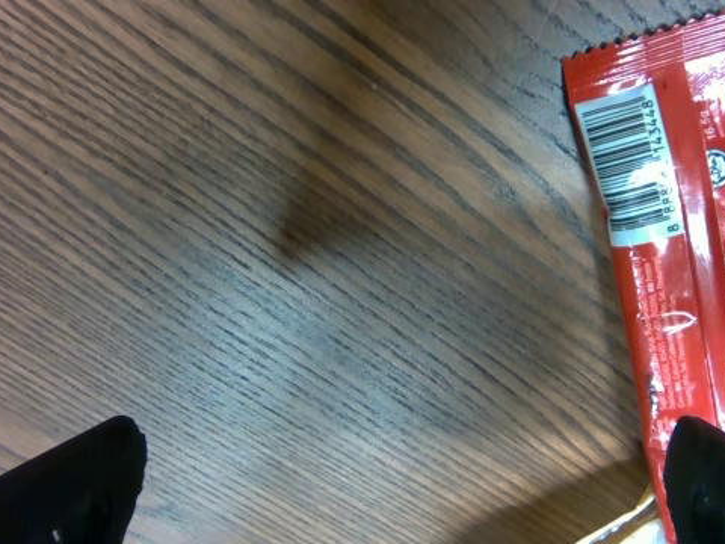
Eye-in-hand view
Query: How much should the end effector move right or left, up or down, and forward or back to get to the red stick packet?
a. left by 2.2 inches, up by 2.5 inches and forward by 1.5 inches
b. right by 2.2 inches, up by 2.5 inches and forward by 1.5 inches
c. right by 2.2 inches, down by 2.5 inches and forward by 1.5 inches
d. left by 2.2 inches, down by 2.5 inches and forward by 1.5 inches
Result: b
